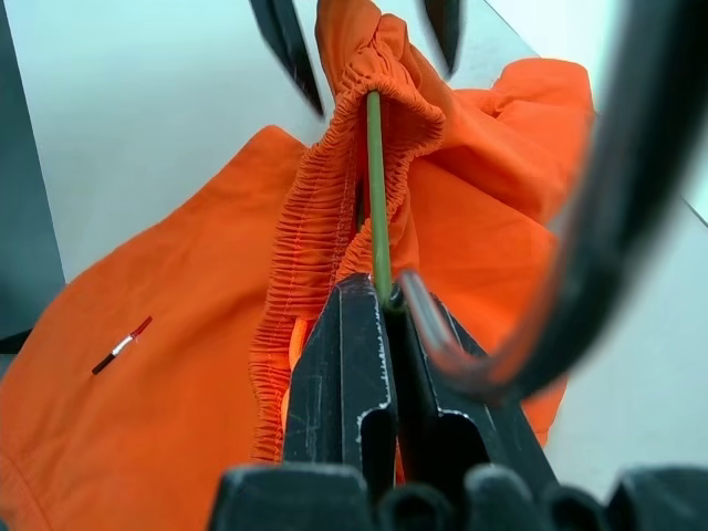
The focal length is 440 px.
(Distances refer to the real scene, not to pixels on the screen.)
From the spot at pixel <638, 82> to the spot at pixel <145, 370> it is 21.3 centimetres.
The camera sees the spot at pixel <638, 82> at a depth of 6.2 centimetres.
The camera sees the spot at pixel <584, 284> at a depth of 8.1 centimetres.
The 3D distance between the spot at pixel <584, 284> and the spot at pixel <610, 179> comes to 2.2 centimetres.
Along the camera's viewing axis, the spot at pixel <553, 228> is 20.6 centimetres out.
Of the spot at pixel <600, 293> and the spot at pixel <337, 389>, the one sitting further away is the spot at pixel <600, 293>.
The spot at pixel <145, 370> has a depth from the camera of 20.6 centimetres.
